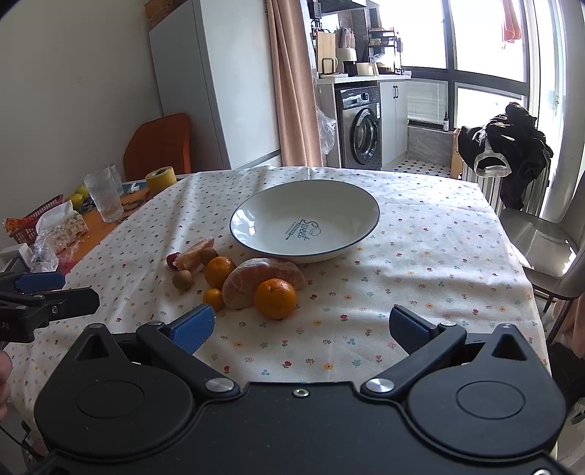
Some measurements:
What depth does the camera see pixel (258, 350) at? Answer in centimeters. 23.6
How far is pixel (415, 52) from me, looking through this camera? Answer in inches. 81.3
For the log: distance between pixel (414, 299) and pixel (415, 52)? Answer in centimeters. 285.0
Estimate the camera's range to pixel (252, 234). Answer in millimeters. 373
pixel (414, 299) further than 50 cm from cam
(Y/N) N
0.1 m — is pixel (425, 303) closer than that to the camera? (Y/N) N
